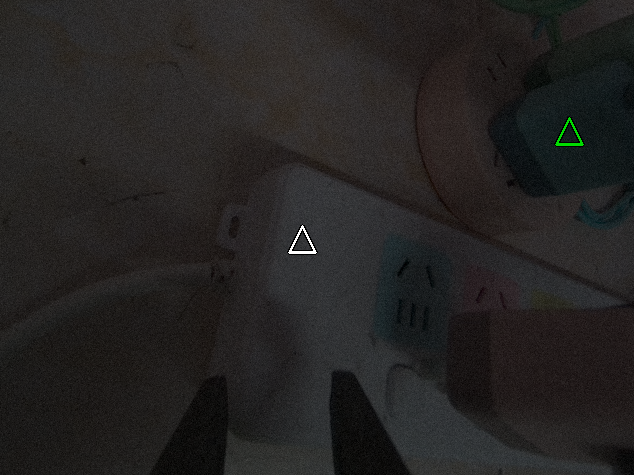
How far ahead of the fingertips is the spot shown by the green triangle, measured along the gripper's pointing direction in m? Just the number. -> 0.075
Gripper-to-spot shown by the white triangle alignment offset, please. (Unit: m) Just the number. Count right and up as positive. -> (+0.010, +0.022)
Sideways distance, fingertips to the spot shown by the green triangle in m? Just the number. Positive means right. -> +0.117
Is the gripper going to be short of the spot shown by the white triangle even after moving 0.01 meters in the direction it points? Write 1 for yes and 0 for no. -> 1
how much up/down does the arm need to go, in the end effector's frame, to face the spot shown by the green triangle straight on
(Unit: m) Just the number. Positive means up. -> +0.041
